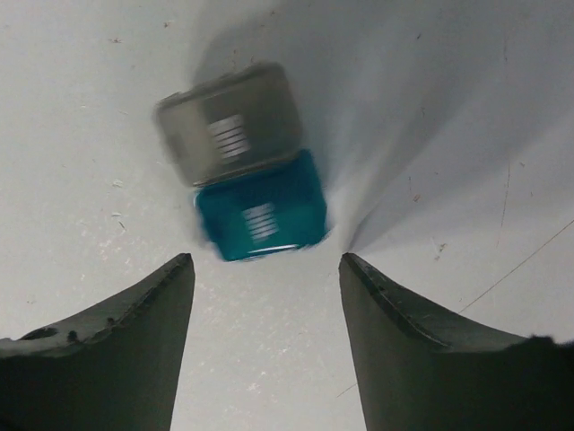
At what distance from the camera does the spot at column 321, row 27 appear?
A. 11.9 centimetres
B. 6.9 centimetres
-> A.
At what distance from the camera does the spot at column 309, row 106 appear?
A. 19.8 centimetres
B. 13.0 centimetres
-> B.
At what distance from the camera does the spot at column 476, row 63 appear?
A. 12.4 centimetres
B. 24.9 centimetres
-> A.
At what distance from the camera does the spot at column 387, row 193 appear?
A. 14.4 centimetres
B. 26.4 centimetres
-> A.
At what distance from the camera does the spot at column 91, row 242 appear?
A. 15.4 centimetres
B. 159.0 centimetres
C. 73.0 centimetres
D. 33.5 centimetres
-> A.
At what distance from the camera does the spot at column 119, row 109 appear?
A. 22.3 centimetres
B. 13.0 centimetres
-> B.
